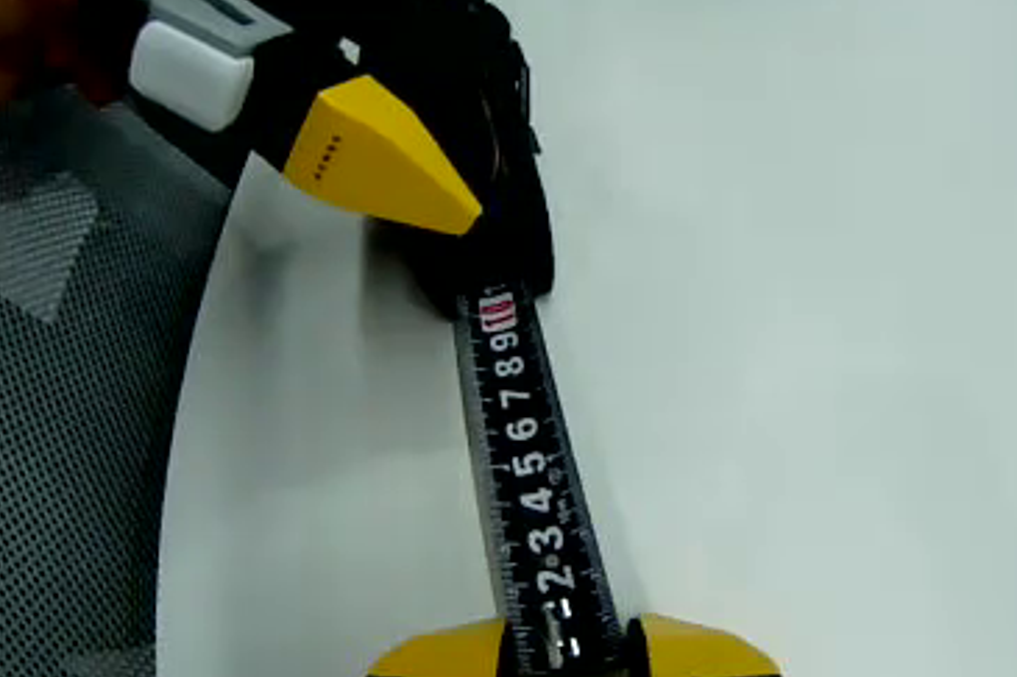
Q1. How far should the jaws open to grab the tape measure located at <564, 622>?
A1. 2.3 centimetres

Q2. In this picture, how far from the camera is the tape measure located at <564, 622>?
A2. 11.5 centimetres

